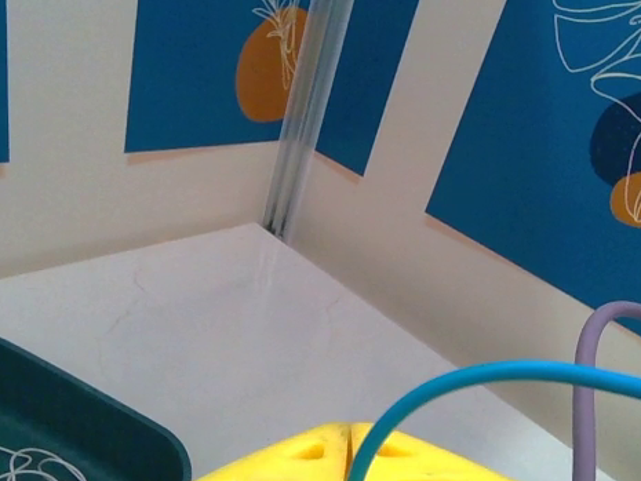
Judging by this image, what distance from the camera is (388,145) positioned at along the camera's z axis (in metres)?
0.744

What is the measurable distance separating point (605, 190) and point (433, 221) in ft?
0.711

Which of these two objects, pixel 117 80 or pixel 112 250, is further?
pixel 112 250

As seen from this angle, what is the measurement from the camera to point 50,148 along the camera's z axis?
0.577m

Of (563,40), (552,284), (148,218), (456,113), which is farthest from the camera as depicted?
(148,218)

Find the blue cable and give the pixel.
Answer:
(549,370)

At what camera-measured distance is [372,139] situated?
2.490 feet

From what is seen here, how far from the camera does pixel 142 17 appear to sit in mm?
579

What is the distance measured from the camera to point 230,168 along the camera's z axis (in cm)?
78.1

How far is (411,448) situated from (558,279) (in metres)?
0.602

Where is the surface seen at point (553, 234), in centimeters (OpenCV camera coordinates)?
(27.0, -0.6, 61.6)

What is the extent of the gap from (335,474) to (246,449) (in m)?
0.434

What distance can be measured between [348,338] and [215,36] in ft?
1.294

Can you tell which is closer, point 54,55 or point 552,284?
point 54,55

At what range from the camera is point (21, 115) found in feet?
1.772

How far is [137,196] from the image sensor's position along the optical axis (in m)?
0.687

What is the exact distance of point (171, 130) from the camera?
2.221ft

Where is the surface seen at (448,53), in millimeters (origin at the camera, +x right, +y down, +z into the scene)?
(158, -230, 663)
